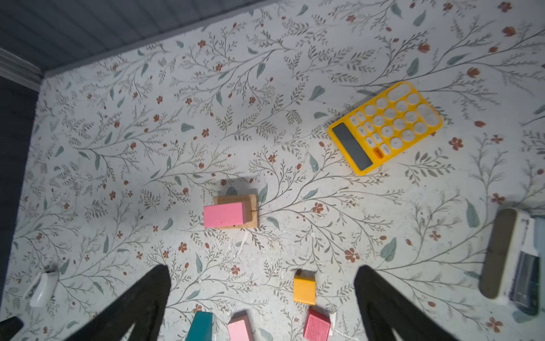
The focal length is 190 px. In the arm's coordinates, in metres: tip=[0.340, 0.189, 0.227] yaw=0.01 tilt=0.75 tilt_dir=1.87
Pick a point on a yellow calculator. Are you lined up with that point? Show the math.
Yellow calculator: at (385, 128)
Spot straight below the gripper: (296, 235)
Offset right in the picture ≈ 0.136 m
Offset up in the picture ≈ 0.144 m
Picture right, in the arm's axes = (cos(yaw), sin(yaw)) = (cos(0.01), sin(0.01)) = (1.000, 0.010)
Picture up, in the arm's axes = (-sin(yaw), cos(yaw)) = (-0.010, 1.000)
Move = offset right · picture right + offset up · picture up = 0.136 · (1.000, 0.010) + 0.144 · (-0.010, 1.000) = (0.135, 0.145) m
New position = tip + move = (0.340, 0.189) + (0.135, 0.145) = (0.475, 0.334) m
Distance to move = √(0.135² + 0.145²) = 0.198 m
Lined up (within 0.02 m)? 0.198 ≥ 0.02, so no
